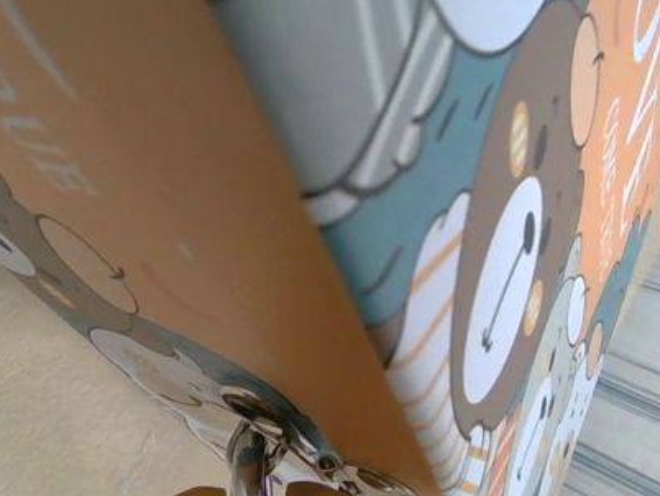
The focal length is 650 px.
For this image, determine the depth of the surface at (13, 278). 12.3 centimeters
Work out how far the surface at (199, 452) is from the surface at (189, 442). 0.8 centimeters
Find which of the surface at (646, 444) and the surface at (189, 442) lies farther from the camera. The surface at (646, 444)
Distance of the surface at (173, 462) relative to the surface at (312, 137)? 16.1 centimeters
